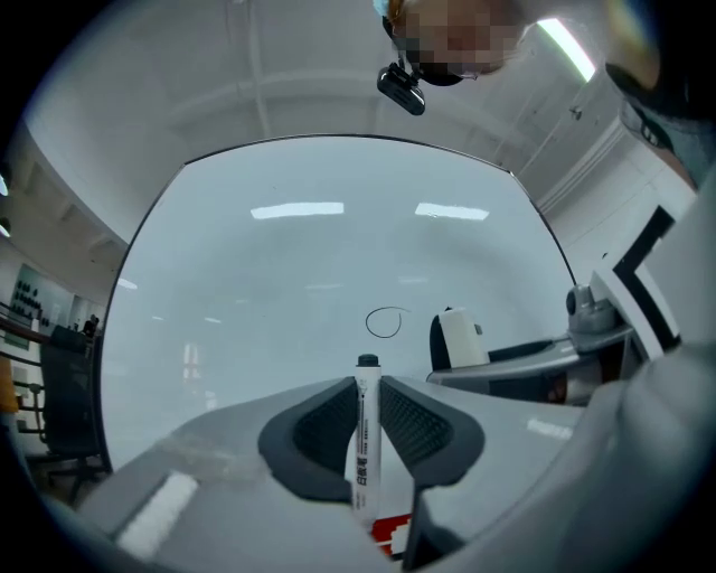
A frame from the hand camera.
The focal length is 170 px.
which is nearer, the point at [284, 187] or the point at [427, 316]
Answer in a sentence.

From the camera's viewpoint, the closer of the point at [284, 187] and the point at [427, 316] is the point at [427, 316].

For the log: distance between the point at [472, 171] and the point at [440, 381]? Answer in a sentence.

The distance of the point at [472, 171] from the point at [440, 381] is about 0.502 m.

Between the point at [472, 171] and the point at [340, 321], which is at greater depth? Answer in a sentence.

Of the pair the point at [472, 171] and the point at [340, 321], the one farther out is the point at [472, 171].

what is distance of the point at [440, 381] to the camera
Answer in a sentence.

Along the camera's viewing axis, the point at [440, 381] is 0.092 m out.

